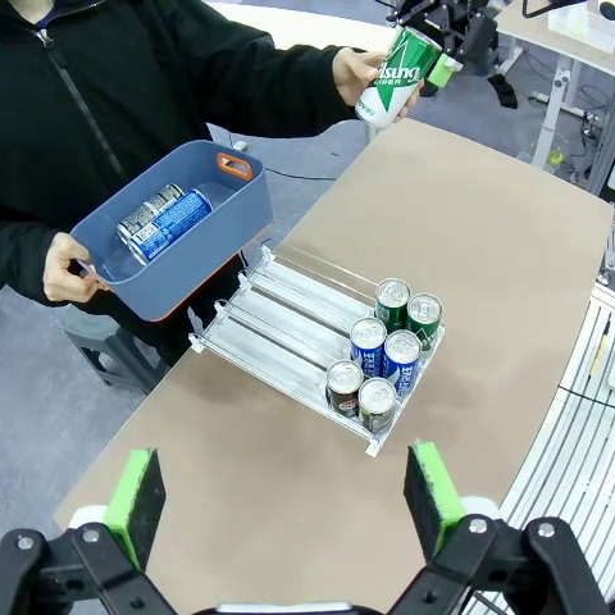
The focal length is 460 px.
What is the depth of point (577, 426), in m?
0.763
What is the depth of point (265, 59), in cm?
68.7
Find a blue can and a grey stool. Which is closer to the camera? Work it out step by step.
Blue can: pixel (401, 349), depth ~ 61.7 cm
Grey stool: pixel (96, 336), depth ~ 146.3 cm
Compare the depths: 61.7 < 146.3
Answer: blue can
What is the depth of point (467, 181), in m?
0.943
